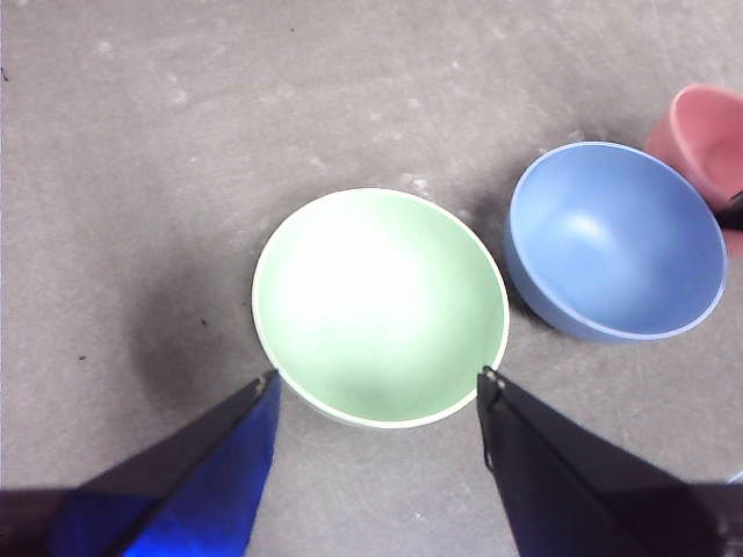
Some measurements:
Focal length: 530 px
Which way should I slide the crop box to centre the blue bowl at 614,238, left or right? Answer in JSON.
Answer:
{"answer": "right"}
Which side of the image centre is crowded by the blue bowl at 614,238, left or right? Answer in JSON.
Answer:
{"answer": "right"}
Turning the photo upside down by flipping it top to bottom, on which side would the red bowl at 701,135 appear, right or left? Answer in JSON.
Answer:
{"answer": "right"}
